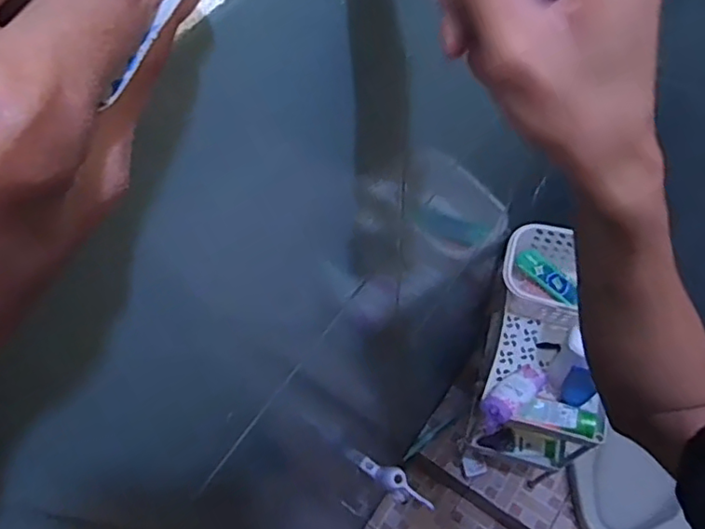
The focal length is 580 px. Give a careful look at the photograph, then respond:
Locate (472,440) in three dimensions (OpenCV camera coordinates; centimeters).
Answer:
(26.0, 38.1, 123.9)

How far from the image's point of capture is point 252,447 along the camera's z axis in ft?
4.737

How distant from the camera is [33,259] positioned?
11.8 centimetres

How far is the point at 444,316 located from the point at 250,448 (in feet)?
1.937

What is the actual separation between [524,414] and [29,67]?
3.167 ft

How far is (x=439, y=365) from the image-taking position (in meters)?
1.484

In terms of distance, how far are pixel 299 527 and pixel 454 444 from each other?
0.456 metres

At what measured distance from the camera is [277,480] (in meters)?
1.460

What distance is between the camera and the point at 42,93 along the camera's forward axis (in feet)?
0.307

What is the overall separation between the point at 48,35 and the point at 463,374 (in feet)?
4.888

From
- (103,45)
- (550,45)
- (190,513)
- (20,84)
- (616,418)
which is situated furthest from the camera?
(190,513)

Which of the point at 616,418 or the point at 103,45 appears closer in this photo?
the point at 103,45

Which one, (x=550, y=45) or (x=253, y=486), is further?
(x=253, y=486)

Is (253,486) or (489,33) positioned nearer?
(489,33)

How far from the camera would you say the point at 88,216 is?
135 millimetres

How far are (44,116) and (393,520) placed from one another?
1601 mm

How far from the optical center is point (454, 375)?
4.934ft

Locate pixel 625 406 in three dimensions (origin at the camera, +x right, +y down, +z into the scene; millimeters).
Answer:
(200, 104, 419)

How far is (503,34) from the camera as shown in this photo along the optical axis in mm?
210

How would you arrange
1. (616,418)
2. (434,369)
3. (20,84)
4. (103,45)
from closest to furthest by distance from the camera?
(20,84), (103,45), (616,418), (434,369)

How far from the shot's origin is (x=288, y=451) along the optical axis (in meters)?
1.497

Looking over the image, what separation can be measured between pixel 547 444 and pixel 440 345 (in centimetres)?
36.5

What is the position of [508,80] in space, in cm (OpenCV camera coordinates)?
(5.8, -6.8, 21.7)
